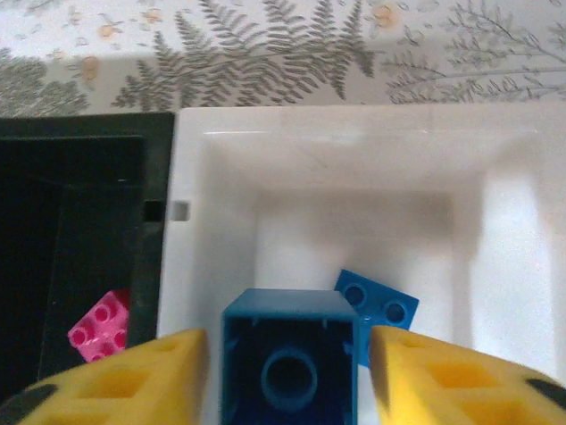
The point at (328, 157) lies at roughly 13.0 centimeters from the camera.
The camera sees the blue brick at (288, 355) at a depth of 8.7 centimeters.
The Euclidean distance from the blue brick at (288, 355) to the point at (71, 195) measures 17.5 centimeters.
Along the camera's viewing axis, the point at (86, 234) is 20.0 centimeters out.
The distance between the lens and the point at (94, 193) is 20.1 centimeters.
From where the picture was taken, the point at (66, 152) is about 14.0 centimeters away.
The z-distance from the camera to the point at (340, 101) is 19.1 centimeters.
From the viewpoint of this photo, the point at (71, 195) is 20.1 centimeters away.
